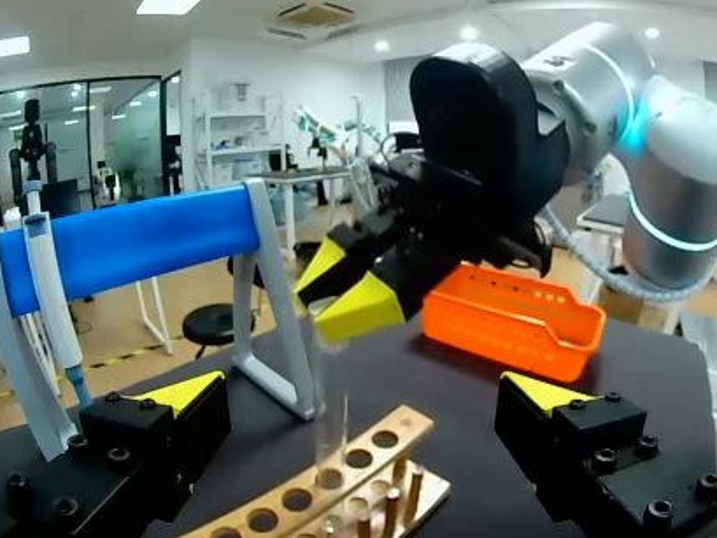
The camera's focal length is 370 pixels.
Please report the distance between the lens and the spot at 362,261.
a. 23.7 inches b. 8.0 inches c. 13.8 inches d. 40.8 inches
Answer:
b
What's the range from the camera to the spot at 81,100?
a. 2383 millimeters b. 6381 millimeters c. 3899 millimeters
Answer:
c
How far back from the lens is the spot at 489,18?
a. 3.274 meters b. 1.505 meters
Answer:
a
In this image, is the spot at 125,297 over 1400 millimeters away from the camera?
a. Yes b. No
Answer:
a
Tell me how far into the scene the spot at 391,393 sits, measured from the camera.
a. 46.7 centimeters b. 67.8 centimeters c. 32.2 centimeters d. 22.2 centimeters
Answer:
a
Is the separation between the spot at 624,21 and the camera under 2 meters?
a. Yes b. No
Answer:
b
